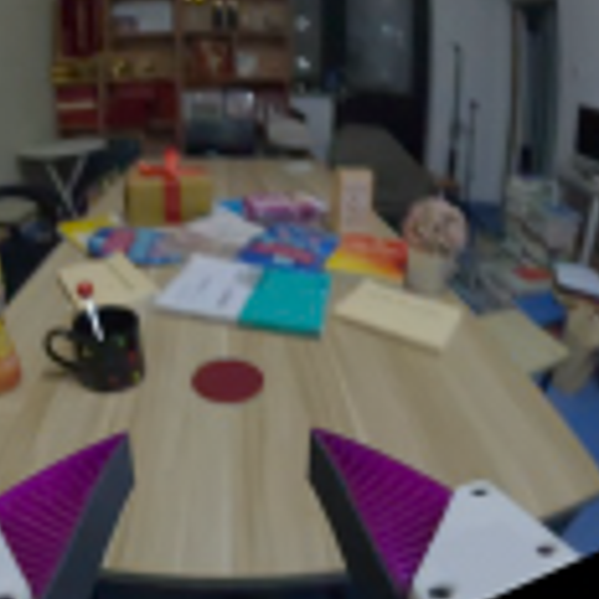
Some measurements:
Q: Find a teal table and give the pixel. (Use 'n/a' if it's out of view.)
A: n/a
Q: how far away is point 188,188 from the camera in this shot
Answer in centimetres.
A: 100.2 centimetres
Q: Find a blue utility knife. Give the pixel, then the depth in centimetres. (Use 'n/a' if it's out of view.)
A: n/a
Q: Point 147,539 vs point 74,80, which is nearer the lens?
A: point 147,539
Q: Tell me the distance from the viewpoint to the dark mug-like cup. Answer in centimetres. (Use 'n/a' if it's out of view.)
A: 47.9 centimetres
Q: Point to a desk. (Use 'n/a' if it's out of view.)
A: 214,462
